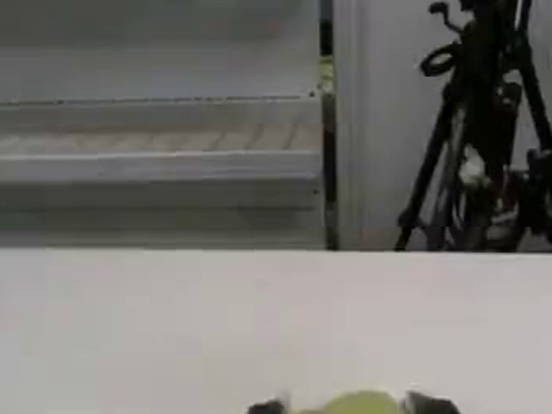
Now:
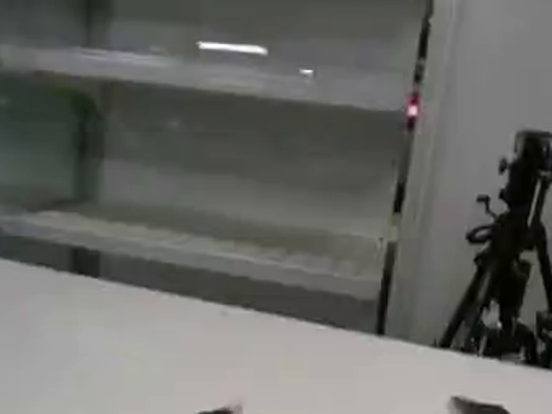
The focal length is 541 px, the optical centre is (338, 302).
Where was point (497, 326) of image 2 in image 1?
[482, 181]
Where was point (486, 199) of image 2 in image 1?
[442, 8]
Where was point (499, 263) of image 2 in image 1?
[474, 94]
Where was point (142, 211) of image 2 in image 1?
out of view
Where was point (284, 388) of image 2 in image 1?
out of view
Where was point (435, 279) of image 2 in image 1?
[386, 133]
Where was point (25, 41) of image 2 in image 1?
out of view
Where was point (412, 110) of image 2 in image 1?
out of view
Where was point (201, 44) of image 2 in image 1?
out of view
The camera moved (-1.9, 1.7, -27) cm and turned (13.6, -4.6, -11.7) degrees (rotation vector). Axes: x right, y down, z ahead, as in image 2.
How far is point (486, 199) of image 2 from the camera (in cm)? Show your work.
Same point in image 1: (442, 8)
Lens distortion: small
Corrected for the turn = (442, 8) rotated by (-13.6, 4.6, 11.7) degrees = (518, 181)
Parallax in x = 518 - 486 = 32 px
Pixels from centre = 518 - 338 = 180 px
Depth = (focal length * move right - pixels from centre * move ahead) / parallax = (541 * (-1.9) - 180 * (-27)) / 32 = (-1027.9 - (-4860)) / 32 = 3832.1 / 32 = 119.8 cm
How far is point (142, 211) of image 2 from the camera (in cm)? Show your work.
Same point in image 1: out of view, so can't triangulate
Depth by eye ~ 145.9 cm
